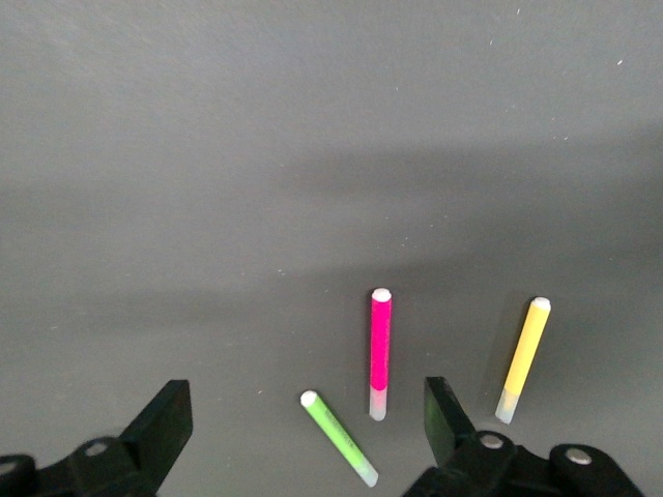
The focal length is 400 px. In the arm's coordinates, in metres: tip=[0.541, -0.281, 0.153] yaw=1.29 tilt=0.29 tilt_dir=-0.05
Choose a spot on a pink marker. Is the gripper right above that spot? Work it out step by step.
Pink marker: pixel (379, 351)
Where the gripper would land: (306, 258)
Error right in the image ≈ 0.057 m
Error up in the image ≈ -0.083 m
Image right, in the arm's axes = (cos(yaw), sin(yaw)) = (cos(1.29), sin(1.29)) = (0.277, 0.961)
Image up, in the arm's axes = (-sin(yaw), cos(yaw)) = (-0.961, 0.277)
Move = error right · image right + error up · image up = 0.057 · (0.277, 0.961) + (-0.083) · (-0.961, 0.277) = (0.096, 0.032) m
Target = tip + move = (0.541, -0.281) + (0.096, 0.032) = (0.637, -0.249) m
Length of the move = √(0.096² + 0.032²) = 0.101 m
Lined up (within 0.02 m)? 0.101 ≥ 0.02, so no
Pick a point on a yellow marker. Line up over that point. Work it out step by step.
Yellow marker: pixel (521, 357)
Where the gripper would land: (306, 258)
Error right in the image ≈ 0.183 m
Error up in the image ≈ -0.097 m
Image right, in the arm's axes = (cos(yaw), sin(yaw)) = (cos(1.29), sin(1.29)) = (0.277, 0.961)
Image up, in the arm's axes = (-sin(yaw), cos(yaw)) = (-0.961, 0.277)
Move = error right · image right + error up · image up = 0.183 · (0.277, 0.961) + (-0.097) · (-0.961, 0.277) = (0.144, 0.149) m
Target = tip + move = (0.541, -0.281) + (0.144, 0.149) = (0.685, -0.132) m
Length of the move = √(0.144² + 0.149²) = 0.207 m
Lined up to begin with (within 0.02 m)? 0.207 ≥ 0.02, so no
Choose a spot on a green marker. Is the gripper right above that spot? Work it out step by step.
Green marker: pixel (338, 436)
Where the gripper would land: (306, 258)
Error right in the image ≈ 0.021 m
Error up in the image ≈ -0.178 m
Image right, in the arm's axes = (cos(yaw), sin(yaw)) = (cos(1.29), sin(1.29)) = (0.277, 0.961)
Image up, in the arm's axes = (-sin(yaw), cos(yaw)) = (-0.961, 0.277)
Move = error right · image right + error up · image up = 0.021 · (0.277, 0.961) + (-0.178) · (-0.961, 0.277) = (0.177, -0.029) m
Target = tip + move = (0.541, -0.281) + (0.177, -0.029) = (0.718, -0.310) m
Length of the move = √(0.177² + (-0.029)²) = 0.179 m
Lined up (within 0.02 m)? 0.179 ≥ 0.02, so no
